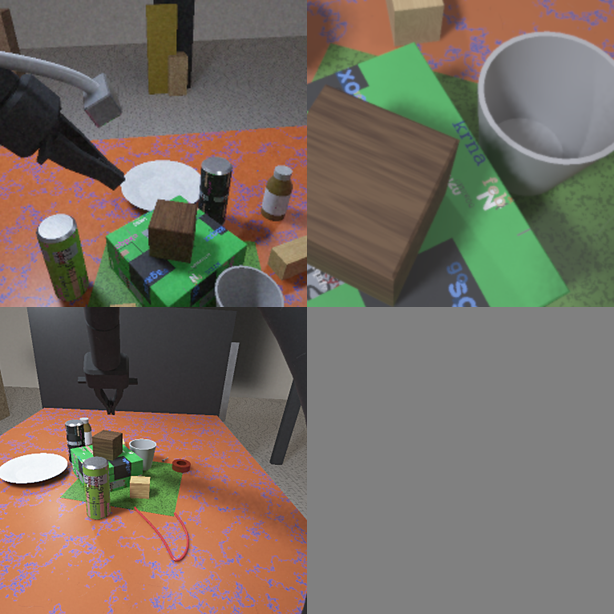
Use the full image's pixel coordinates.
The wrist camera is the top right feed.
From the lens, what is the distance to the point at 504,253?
9.41 inches

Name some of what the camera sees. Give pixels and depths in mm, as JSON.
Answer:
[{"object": "cube", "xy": [356, 192], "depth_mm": 180}, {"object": "cup", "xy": [550, 110], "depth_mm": 341}]

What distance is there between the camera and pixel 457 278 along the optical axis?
9.09 inches

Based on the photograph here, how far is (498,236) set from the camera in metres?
0.242

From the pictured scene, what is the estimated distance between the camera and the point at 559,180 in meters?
0.296

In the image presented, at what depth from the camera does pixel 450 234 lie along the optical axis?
23.9 centimetres
